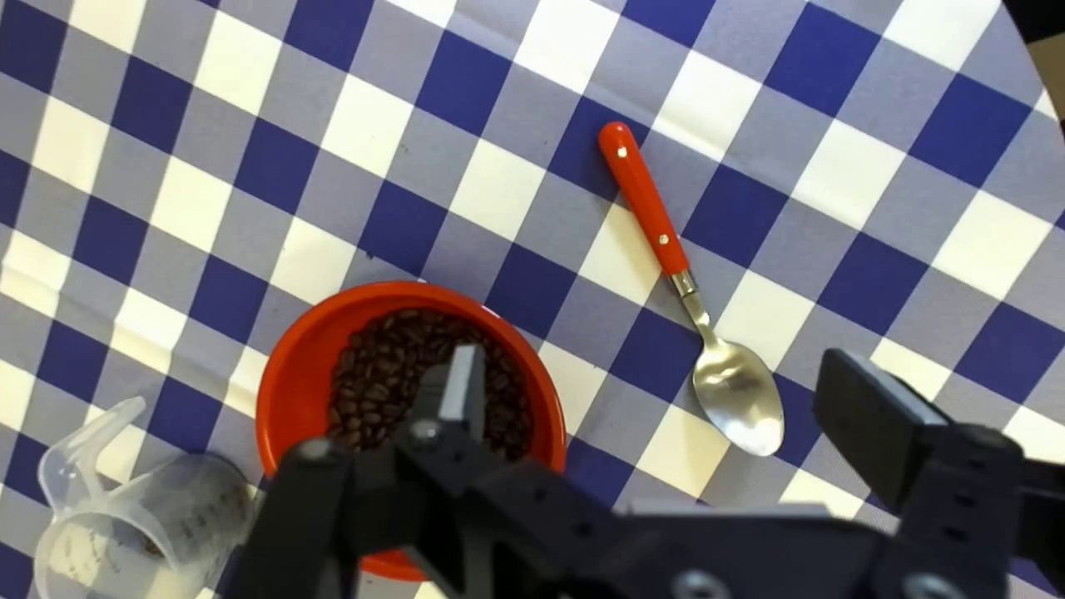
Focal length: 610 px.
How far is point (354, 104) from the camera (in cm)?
34.0
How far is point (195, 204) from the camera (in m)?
0.36
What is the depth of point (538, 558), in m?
0.09
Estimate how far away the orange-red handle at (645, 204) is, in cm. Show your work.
Actual size: about 8.5 cm
Edge pixels: (608, 124), (677, 272)
Size in the image = sqrt((677 - 608)^2 + (272 - 124)^2) = 163 px
Depth = focal length * actual size / size in the image = 610 * 8.5 / 163 = 31.8 cm
